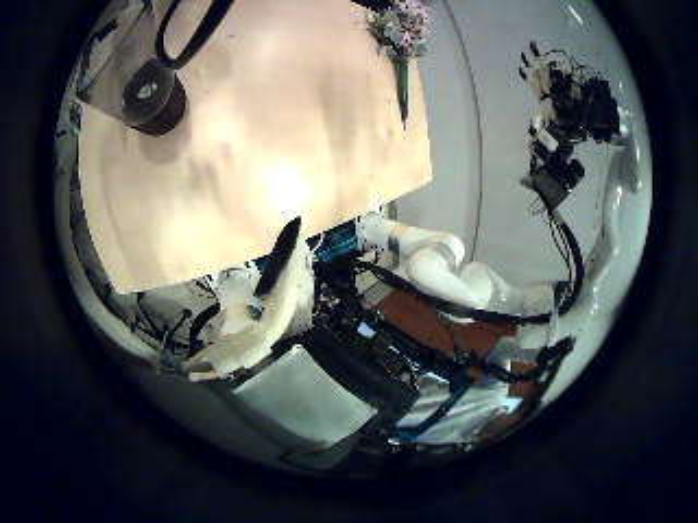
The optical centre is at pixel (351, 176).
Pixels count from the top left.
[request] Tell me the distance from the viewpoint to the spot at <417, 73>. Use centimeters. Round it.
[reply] 65 centimeters
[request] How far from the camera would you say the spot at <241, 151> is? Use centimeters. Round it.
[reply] 29 centimeters
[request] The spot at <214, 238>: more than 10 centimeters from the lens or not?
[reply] yep
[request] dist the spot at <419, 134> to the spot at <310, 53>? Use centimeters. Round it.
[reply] 52 centimeters
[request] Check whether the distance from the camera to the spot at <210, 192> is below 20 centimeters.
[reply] nope
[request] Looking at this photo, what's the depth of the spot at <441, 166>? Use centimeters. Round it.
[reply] 109 centimeters
